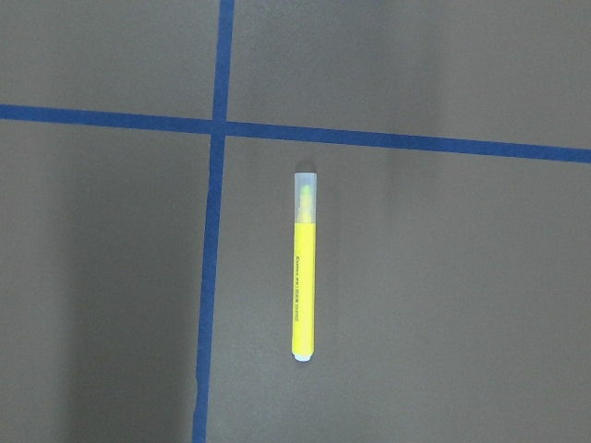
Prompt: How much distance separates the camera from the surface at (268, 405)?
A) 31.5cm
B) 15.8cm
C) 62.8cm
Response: A) 31.5cm

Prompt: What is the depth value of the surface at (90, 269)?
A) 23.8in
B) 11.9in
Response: B) 11.9in

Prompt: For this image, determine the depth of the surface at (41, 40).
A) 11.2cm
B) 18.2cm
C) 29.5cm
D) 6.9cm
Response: C) 29.5cm

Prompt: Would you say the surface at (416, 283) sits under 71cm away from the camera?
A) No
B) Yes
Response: B) Yes

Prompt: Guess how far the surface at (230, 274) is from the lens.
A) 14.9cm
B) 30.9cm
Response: B) 30.9cm

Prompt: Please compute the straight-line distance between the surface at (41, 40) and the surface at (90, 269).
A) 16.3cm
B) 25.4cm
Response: A) 16.3cm

